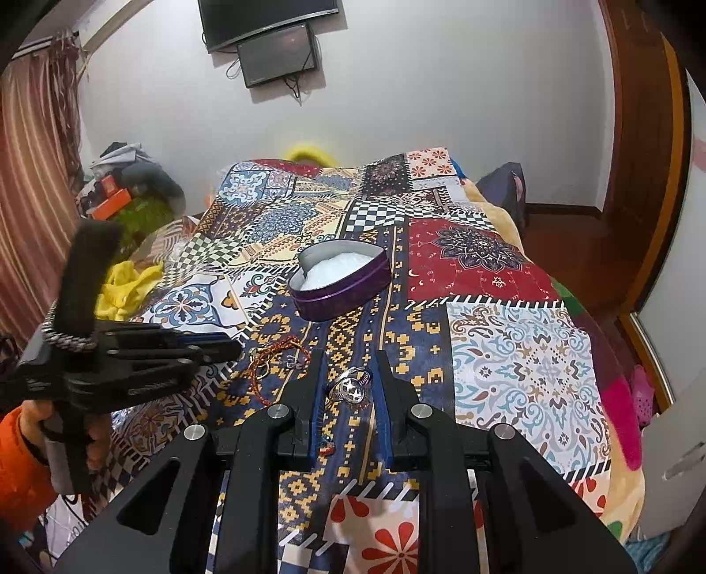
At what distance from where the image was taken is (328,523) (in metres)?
0.107

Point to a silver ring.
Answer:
(351, 384)

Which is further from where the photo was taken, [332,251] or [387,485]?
[332,251]

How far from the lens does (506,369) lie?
0.504 feet

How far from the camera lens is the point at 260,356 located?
22.8cm

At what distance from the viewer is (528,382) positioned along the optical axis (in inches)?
5.61

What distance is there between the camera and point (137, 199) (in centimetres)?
125.8

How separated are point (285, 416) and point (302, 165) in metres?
0.897

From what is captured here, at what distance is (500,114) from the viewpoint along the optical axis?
107.6cm

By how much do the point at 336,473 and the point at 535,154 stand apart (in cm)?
181.6

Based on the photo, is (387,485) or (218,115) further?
(218,115)

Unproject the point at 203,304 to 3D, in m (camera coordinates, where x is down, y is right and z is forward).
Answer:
(0.015, -0.168, 0.295)

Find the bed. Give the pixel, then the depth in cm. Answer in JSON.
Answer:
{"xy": [520, 352], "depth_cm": 16.1}

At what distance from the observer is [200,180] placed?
1.482m

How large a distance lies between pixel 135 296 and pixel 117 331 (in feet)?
1.628

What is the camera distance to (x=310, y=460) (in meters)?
0.065

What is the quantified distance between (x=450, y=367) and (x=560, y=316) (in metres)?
0.125

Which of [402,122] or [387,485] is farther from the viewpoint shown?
[402,122]

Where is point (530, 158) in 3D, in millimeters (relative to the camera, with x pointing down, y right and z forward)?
(-803, 1116, 1211)
